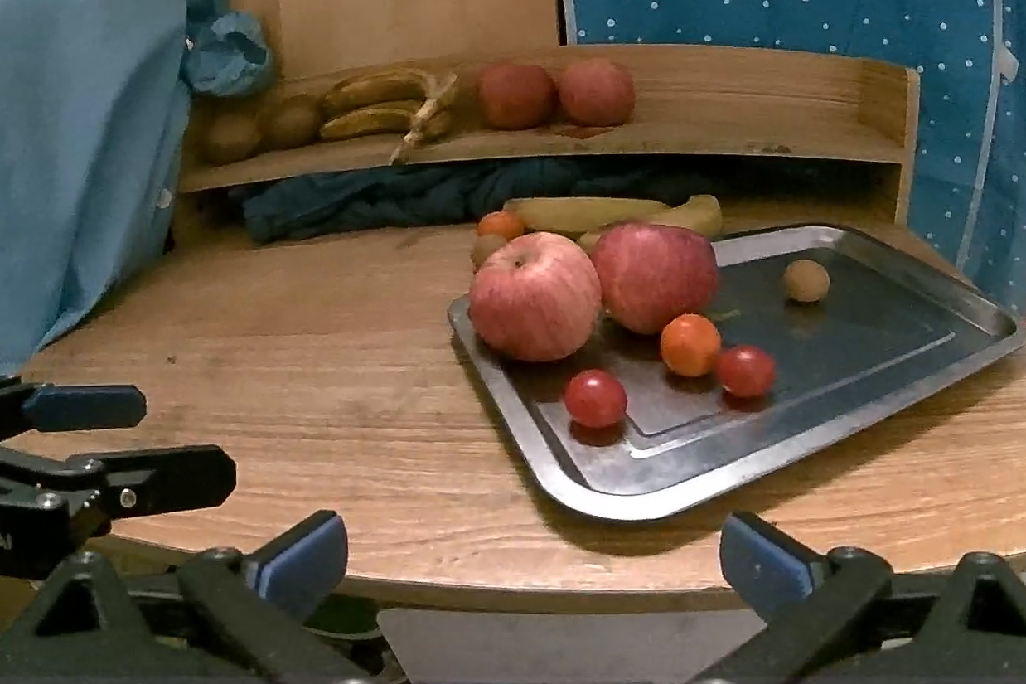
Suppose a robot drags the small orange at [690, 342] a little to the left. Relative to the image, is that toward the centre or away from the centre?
Toward the centre.
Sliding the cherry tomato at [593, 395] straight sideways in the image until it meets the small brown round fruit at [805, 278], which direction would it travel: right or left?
Right.
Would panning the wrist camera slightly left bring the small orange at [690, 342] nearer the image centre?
No.
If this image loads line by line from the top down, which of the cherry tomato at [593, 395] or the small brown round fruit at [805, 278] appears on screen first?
The small brown round fruit.
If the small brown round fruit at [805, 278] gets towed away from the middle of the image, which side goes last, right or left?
Left.
